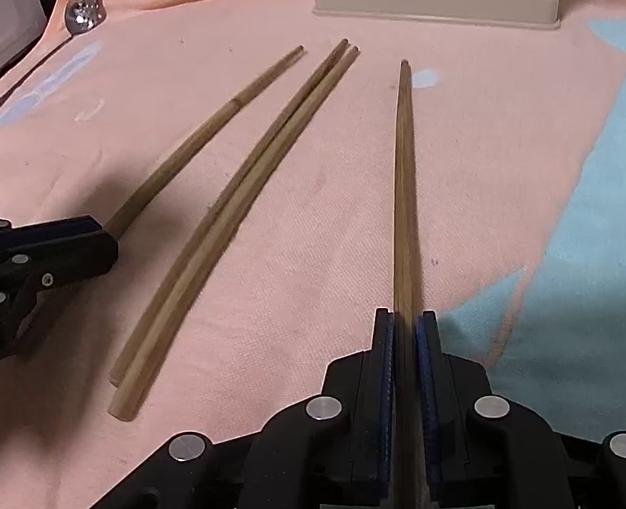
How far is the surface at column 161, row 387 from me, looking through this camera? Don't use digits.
fourteen centimetres
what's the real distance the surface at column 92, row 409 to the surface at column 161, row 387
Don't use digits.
three centimetres
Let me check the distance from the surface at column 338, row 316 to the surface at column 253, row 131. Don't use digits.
twelve centimetres
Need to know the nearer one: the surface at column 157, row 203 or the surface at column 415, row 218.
the surface at column 415, row 218
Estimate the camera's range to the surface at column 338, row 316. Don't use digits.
fourteen centimetres
